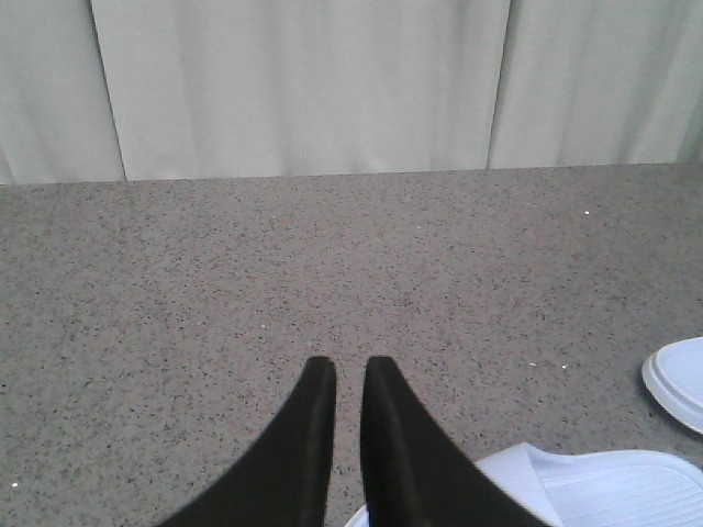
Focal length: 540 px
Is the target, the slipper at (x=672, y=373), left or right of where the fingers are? right
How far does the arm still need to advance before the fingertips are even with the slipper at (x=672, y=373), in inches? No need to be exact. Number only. 9
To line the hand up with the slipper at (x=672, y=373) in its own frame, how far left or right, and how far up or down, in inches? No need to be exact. 9 to the right, 6 down
